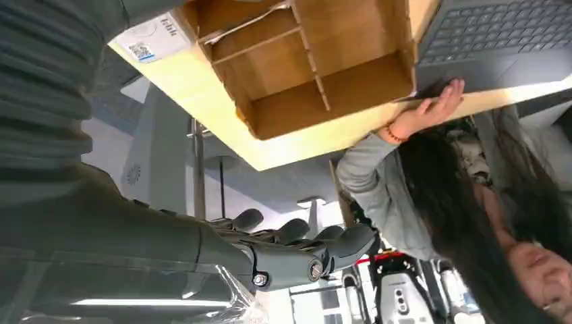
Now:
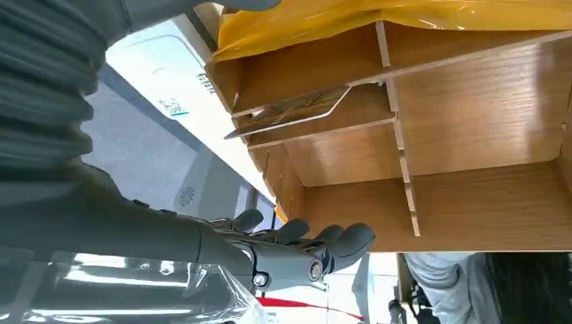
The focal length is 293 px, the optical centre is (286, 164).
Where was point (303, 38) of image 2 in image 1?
out of view
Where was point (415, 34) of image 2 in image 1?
out of view
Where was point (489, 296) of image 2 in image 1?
[400, 189]
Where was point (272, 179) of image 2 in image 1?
[229, 88]
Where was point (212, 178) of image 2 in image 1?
[156, 153]
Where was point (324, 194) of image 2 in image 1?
[265, 101]
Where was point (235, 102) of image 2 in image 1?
[199, 30]
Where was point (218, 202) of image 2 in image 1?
[168, 175]
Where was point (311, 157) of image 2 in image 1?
[253, 74]
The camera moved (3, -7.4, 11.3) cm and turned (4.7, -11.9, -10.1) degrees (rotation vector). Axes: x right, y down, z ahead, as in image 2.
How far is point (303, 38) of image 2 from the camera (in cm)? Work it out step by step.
Same point in image 1: out of view, so can't triangulate
Depth by eye ≈ 15.6 cm
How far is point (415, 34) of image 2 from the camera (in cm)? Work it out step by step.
Same point in image 1: out of view, so can't triangulate
Depth by eye ≈ 15.2 cm
